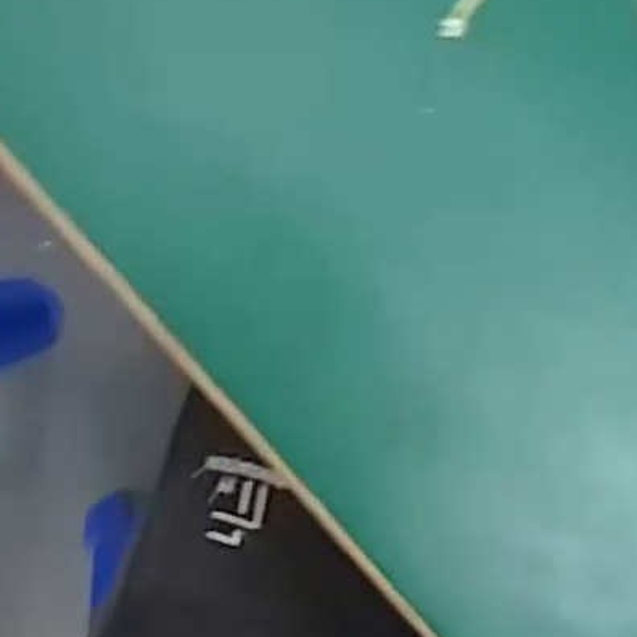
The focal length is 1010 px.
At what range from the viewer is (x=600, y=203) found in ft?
1.239

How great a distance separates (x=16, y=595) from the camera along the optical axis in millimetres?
1059

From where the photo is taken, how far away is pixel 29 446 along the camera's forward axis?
1061 millimetres

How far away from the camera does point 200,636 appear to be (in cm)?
44.8

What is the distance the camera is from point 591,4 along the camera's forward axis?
13.53 inches

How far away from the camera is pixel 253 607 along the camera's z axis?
1.493 ft

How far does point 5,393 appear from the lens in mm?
1046
